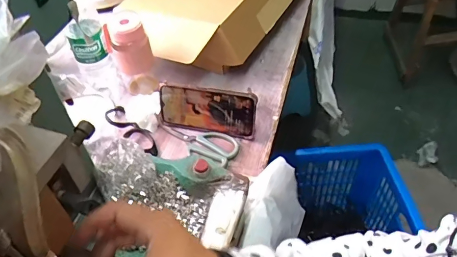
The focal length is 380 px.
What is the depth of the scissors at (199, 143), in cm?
65.1
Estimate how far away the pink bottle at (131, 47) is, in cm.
68.9
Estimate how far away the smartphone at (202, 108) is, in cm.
64.6
